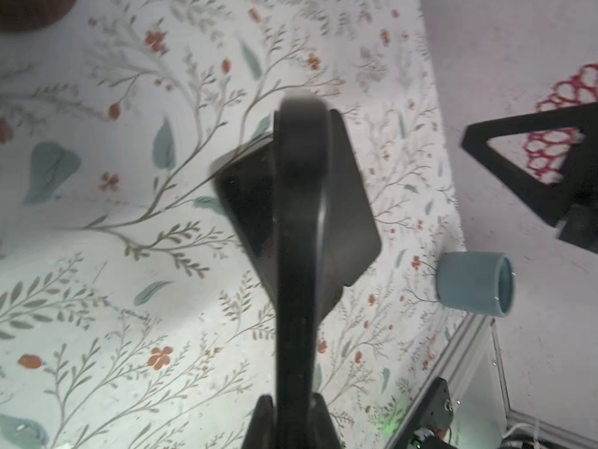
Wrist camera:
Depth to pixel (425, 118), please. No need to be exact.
16 inches.
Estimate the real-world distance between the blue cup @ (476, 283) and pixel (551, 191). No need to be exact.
9 inches.
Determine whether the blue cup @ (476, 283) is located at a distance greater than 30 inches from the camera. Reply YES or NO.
NO.
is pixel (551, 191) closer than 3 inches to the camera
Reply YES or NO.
NO.
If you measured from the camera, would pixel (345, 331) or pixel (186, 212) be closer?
Pixel (186, 212).
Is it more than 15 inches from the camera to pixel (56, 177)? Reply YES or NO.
NO.
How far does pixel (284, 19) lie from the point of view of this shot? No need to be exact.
10 inches.
